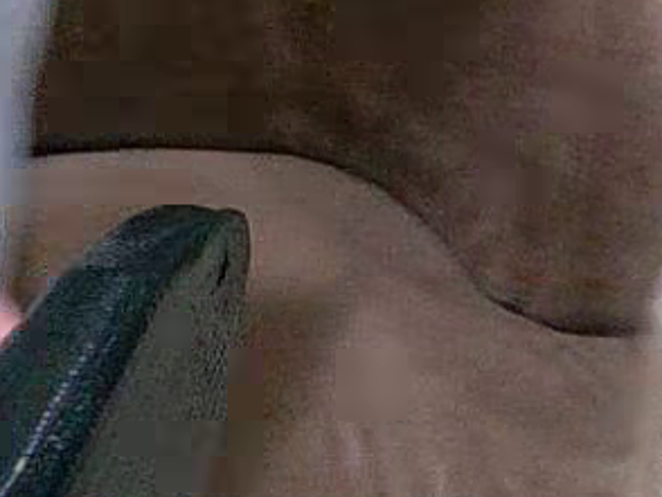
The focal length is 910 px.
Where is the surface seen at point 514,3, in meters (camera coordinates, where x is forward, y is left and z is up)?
(0.503, -0.103, 0.139)

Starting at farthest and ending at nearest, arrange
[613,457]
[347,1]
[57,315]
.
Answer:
[347,1], [613,457], [57,315]

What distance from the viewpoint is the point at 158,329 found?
0.077m

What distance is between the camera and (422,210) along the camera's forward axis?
0.634 m

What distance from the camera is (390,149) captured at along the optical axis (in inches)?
25.21

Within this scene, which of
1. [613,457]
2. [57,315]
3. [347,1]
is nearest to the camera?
[57,315]

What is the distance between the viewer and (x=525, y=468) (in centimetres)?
51.5

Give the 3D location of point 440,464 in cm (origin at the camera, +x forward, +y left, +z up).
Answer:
(51.6, -6.1, -11.9)

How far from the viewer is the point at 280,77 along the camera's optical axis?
69.0 centimetres

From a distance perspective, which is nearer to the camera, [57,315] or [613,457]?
[57,315]

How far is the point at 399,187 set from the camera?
0.649m

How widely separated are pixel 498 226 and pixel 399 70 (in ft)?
0.417

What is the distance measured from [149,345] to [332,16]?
58.9 cm

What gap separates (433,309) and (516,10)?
7.74 inches

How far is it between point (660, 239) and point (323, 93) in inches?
11.05

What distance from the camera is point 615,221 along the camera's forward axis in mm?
500

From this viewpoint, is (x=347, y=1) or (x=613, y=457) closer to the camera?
(x=613, y=457)

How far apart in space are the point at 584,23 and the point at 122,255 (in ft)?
1.436

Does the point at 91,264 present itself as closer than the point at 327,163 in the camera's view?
Yes

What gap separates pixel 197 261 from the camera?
0.087m

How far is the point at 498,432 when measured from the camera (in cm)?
52.8

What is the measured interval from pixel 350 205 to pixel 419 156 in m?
0.074

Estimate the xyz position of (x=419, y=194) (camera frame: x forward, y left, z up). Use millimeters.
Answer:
(629, -61, 37)
